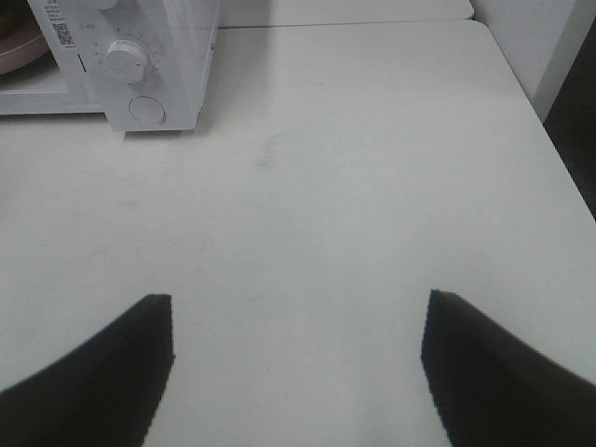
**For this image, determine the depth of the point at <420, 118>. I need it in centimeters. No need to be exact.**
The point at <420, 118> sits about 55 centimeters away.

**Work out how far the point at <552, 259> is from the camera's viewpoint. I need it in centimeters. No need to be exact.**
Somewhere near 42 centimeters.

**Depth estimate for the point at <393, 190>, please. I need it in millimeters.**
It's roughly 475 millimeters from the lens.

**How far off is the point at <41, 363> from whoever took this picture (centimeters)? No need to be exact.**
Approximately 37 centimeters.

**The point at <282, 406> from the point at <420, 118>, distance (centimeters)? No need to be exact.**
36 centimeters

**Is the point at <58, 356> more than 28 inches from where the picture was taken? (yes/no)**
no

